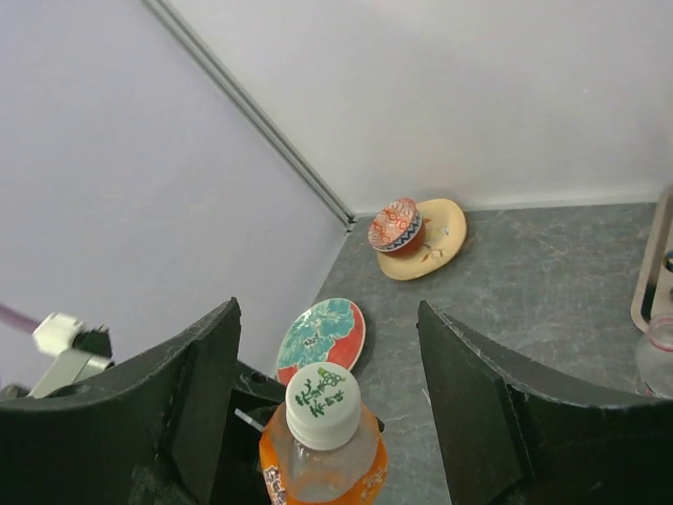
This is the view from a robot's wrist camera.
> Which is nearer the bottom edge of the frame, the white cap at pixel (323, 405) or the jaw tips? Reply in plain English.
The white cap at pixel (323, 405) is closer to the bottom edge than the jaw tips.
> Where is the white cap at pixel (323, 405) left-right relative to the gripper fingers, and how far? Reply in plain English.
Around 0.1 in to the left.
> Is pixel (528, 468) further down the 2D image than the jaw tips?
Yes.
